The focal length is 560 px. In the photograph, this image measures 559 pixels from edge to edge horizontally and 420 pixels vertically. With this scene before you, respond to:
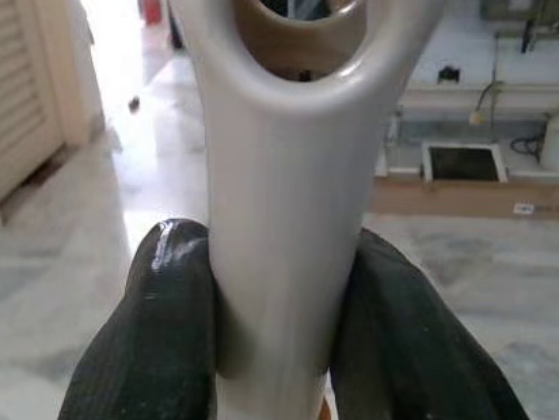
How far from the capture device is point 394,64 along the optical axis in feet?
0.205

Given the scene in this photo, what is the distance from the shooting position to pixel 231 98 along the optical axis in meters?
0.061

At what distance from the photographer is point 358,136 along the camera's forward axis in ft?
0.210

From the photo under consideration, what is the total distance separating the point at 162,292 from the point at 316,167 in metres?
0.026

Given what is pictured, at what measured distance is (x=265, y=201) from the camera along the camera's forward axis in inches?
2.63

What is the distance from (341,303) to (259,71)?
0.125ft

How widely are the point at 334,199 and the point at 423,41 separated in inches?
0.80

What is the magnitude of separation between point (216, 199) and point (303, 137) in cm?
1.6

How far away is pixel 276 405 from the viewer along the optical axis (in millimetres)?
92

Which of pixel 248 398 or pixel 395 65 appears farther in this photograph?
pixel 248 398

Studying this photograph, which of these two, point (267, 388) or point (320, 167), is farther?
point (267, 388)

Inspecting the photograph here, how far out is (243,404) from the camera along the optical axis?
92 millimetres

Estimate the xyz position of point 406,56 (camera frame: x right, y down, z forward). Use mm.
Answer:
(14, -17, 63)

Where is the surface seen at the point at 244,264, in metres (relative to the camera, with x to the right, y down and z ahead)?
(-0.005, 0.007, 0.073)

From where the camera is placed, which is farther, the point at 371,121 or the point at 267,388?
the point at 267,388

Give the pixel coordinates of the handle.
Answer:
(289, 201)

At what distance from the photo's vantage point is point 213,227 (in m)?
0.076

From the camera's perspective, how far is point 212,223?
0.077 metres
